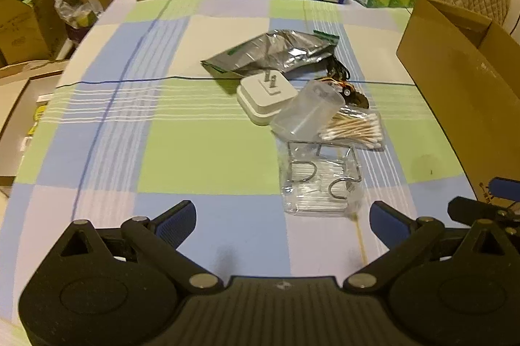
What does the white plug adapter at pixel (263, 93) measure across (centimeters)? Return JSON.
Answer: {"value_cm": 6.6}
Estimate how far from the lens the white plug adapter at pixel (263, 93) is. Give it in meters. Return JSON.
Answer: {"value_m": 0.312}
